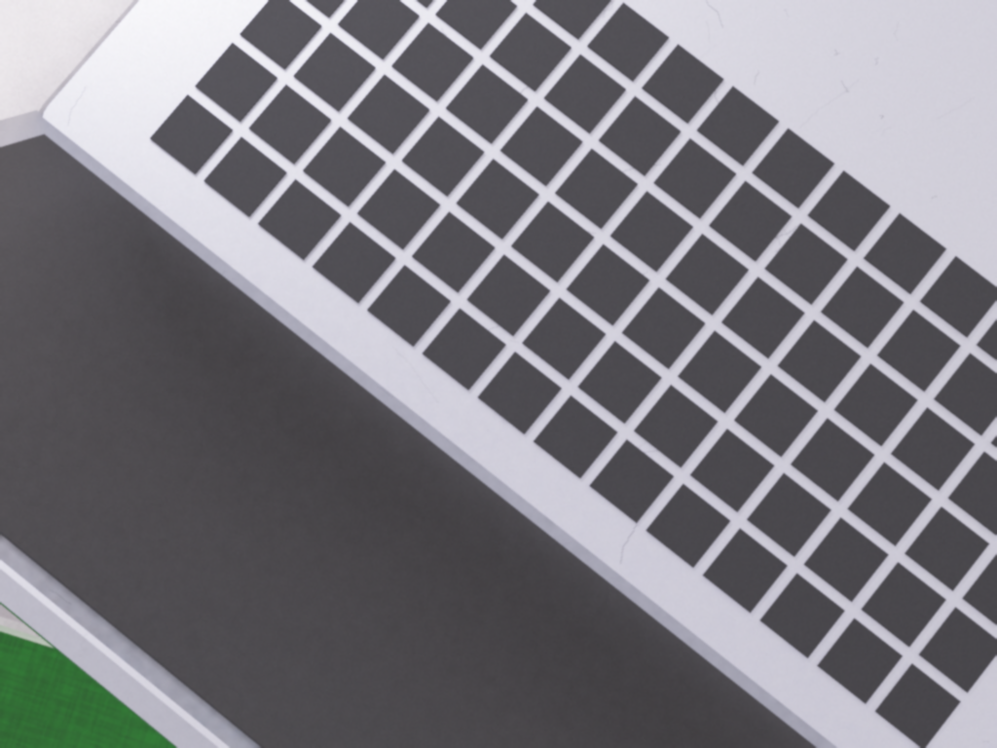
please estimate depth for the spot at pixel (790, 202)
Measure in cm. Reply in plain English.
It's 78 cm away.

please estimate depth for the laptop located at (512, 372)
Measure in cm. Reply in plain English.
It's 76 cm away.

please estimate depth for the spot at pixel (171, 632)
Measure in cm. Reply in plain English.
It's 60 cm away.

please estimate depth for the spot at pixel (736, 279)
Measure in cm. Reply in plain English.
It's 77 cm away.

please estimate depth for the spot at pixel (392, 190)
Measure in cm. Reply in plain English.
It's 77 cm away.

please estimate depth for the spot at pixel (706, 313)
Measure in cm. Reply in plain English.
It's 77 cm away.

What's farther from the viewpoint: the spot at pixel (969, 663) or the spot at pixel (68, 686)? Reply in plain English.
The spot at pixel (68, 686) is the more distant one.

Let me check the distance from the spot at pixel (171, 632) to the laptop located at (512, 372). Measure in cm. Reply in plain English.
Estimated: 19 cm.

